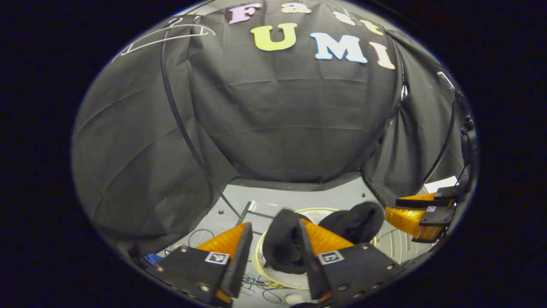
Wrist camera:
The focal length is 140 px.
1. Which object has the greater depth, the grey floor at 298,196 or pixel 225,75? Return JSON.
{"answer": "grey floor at 298,196"}
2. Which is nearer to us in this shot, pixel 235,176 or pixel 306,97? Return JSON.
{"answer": "pixel 306,97"}
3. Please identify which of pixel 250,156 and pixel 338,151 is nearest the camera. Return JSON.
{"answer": "pixel 338,151"}
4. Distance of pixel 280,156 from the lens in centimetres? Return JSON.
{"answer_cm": 102.3}
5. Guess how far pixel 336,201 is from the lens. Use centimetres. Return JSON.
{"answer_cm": 89.7}
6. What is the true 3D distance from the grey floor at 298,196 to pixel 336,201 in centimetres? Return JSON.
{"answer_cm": 29.1}
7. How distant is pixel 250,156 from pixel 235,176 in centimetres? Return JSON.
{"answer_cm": 34.2}
